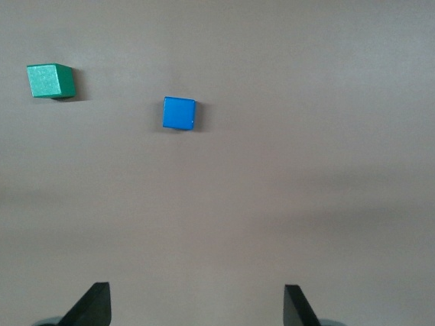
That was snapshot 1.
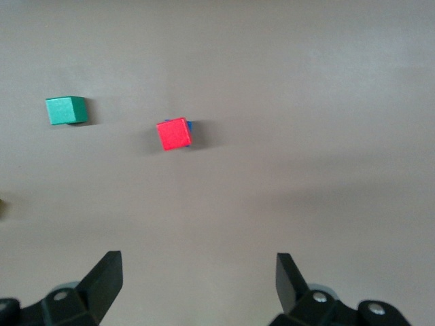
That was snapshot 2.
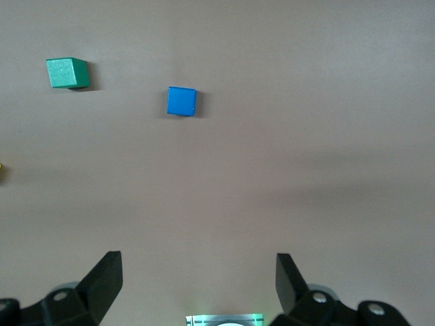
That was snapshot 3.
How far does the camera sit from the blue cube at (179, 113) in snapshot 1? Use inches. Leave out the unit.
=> 19.0
